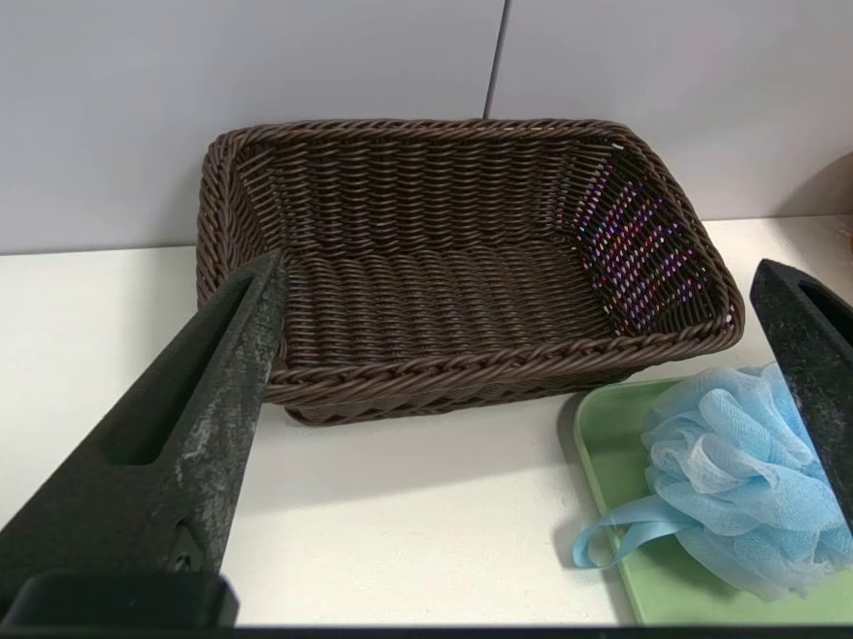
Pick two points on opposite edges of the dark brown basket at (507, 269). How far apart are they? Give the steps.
Physical size ≈ 29.5 cm
Edge pixels: (198, 282), (709, 241)
Size in pixels = √((709 − 198)² + (282 − 241)²) = 513 px
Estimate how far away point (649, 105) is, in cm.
45.2
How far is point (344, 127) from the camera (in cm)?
40.1
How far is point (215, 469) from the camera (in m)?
0.085
